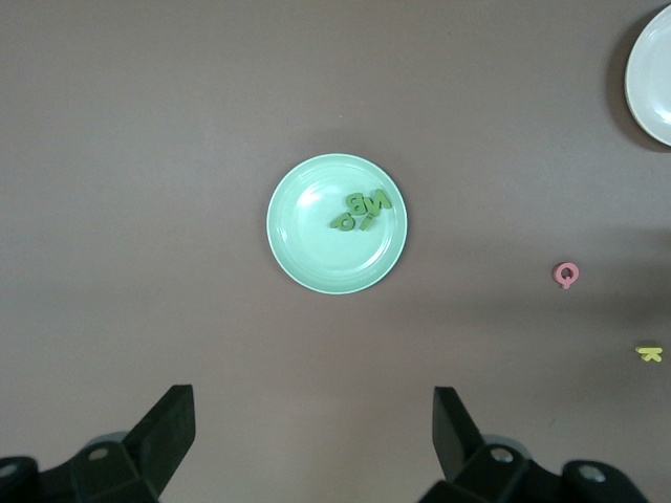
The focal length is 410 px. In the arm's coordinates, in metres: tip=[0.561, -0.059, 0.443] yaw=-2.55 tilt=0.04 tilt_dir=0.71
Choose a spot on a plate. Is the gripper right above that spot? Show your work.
Plate: pixel (331, 257)
Spot straight below the gripper: (344, 270)
Error right in the image ≈ -0.018 m
Error up in the image ≈ 0.019 m
Image right, in the arm's axes = (cos(yaw), sin(yaw)) = (cos(-2.55), sin(-2.55)) = (-0.830, -0.558)
Image up, in the arm's axes = (-sin(yaw), cos(yaw)) = (0.558, -0.830)
Move = error right · image right + error up · image up = -0.018 · (-0.830, -0.558) + 0.019 · (0.558, -0.830) = (0.026, -0.006) m
Goal = tip + move = (0.561, -0.059) + (0.026, -0.006) = (0.587, -0.065) m
Length of the move = √(0.026² + (-0.006)²) = 0.027 m
Lined up (within 0.02 m)? 0.027 ≥ 0.02, so no
